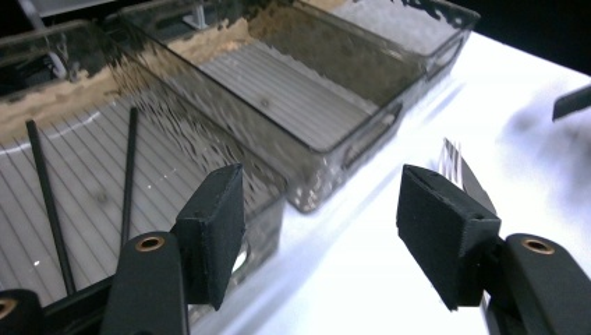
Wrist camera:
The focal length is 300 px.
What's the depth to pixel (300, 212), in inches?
9.8 in
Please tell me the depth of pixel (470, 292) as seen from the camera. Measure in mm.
71 mm
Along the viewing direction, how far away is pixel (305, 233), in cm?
23.8 cm
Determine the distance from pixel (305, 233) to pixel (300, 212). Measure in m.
0.019 m
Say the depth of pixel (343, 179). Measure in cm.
26.1 cm
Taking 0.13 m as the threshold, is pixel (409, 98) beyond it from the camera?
Yes
